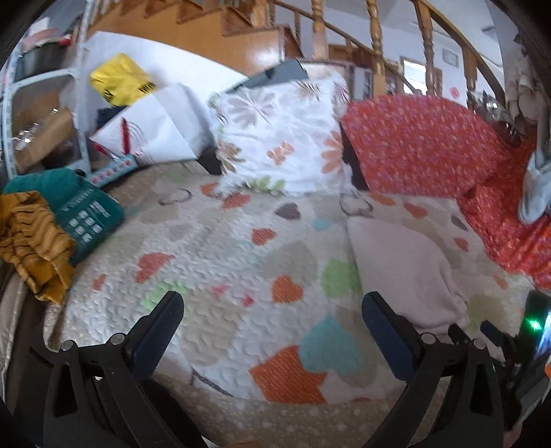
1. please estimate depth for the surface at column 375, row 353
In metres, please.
Approx. 0.226 m
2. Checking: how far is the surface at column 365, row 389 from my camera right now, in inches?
Approx. 7.4 in
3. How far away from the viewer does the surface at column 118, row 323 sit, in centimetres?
Approx. 25.6 cm
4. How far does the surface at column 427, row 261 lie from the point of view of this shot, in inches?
Approx. 12.2 in
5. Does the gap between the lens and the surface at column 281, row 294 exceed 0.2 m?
Yes
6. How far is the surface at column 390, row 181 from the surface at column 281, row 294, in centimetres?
Approx. 58.4 cm
